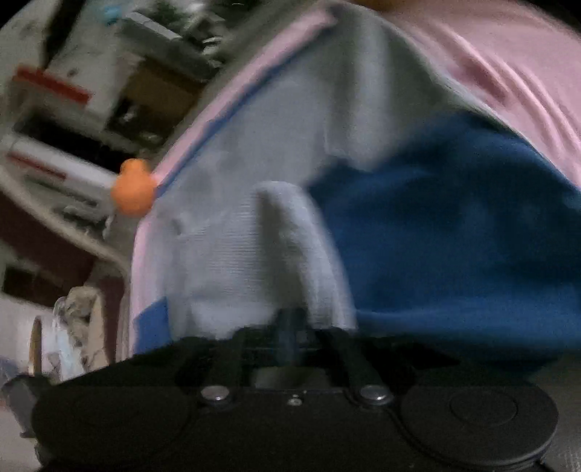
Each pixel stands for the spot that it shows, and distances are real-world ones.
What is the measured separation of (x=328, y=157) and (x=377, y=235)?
8.1cm

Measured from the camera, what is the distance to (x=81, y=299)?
43.7 centimetres

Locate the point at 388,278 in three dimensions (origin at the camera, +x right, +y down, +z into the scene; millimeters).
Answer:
(48, 14, 136)

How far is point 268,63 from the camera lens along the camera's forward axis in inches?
13.44

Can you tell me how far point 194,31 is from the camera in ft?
4.769

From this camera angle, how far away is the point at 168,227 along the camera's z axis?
0.387 m

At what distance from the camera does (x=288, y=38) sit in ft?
1.096

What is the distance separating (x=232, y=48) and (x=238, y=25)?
0.218 metres

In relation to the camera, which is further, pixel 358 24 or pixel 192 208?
pixel 192 208

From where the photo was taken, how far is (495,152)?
0.101 metres

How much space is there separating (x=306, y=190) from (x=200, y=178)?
0.215 metres

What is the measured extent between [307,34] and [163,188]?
1.225 ft

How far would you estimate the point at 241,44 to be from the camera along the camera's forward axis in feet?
5.415

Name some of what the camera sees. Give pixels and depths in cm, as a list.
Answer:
- blue panel [453, 225]: 11.7 cm

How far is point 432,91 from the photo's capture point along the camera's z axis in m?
0.141

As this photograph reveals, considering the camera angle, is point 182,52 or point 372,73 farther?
point 182,52

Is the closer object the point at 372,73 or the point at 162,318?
the point at 372,73

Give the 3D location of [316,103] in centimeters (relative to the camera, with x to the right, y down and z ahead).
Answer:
(1.8, -14.0, 22.8)
